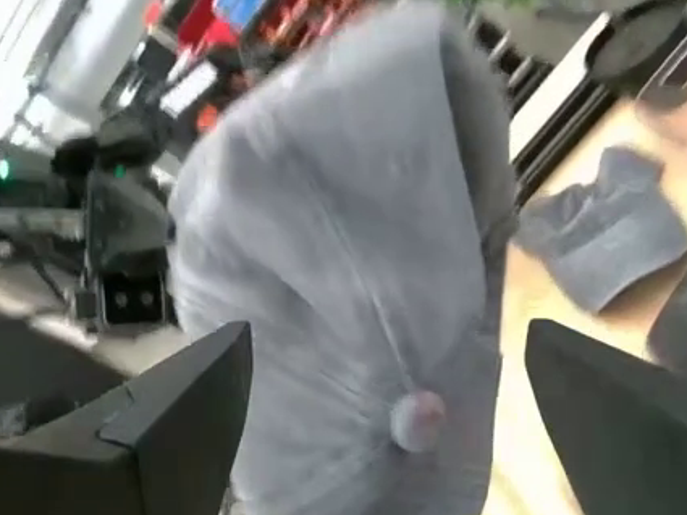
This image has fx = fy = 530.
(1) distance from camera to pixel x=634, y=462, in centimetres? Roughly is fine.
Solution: 7 centimetres
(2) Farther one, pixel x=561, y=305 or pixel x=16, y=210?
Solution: Pixel x=561, y=305
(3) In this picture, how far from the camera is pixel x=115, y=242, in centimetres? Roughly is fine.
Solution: 32 centimetres
